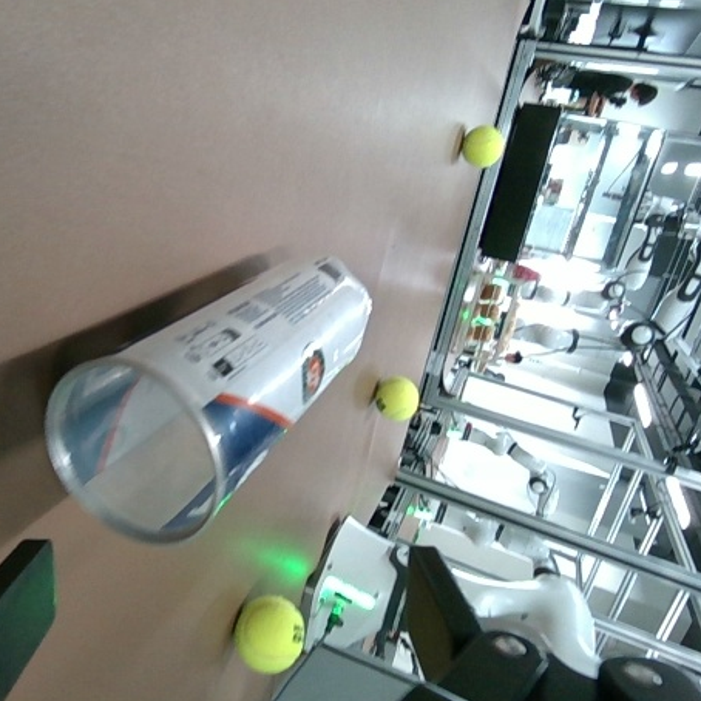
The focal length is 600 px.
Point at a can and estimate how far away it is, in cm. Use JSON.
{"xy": [159, 426], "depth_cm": 22.3}
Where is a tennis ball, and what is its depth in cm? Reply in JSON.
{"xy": [269, 632], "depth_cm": 53.9}
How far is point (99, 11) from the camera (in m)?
0.192
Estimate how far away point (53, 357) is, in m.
0.220
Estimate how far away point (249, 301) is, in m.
0.277
